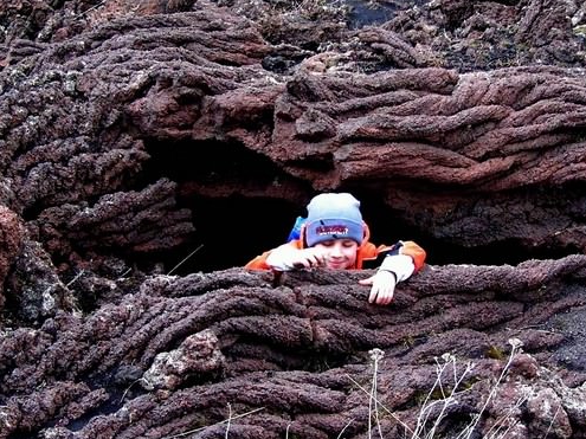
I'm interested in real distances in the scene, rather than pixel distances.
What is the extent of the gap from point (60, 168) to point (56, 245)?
0.39 metres

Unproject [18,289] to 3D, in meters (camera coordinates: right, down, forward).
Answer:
(-1.14, 0.29, 4.23)

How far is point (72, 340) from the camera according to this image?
3726 millimetres

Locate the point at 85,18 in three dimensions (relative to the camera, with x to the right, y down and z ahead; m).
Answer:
(-1.35, -1.31, 6.63)

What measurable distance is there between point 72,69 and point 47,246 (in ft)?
4.01

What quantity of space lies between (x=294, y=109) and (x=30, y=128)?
1310 millimetres

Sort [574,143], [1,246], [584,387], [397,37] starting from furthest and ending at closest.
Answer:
[397,37]
[574,143]
[1,246]
[584,387]

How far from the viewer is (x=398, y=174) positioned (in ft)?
16.5

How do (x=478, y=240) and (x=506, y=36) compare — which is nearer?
(x=478, y=240)

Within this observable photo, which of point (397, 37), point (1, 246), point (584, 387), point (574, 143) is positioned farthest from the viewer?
point (397, 37)

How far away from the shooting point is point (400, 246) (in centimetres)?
425

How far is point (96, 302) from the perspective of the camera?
467 cm

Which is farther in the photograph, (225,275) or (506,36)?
(506,36)

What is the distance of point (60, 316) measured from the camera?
394 cm

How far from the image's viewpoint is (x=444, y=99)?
508cm

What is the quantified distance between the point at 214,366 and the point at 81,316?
0.86m

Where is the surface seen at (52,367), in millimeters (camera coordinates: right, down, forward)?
(-864, 532, 3653)

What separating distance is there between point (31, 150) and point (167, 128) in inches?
28.4

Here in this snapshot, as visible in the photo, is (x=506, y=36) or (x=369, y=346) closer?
(x=369, y=346)

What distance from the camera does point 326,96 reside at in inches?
204

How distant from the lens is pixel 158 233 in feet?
17.2

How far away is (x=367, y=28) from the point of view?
6.22 metres

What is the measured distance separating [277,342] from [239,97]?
1844 millimetres
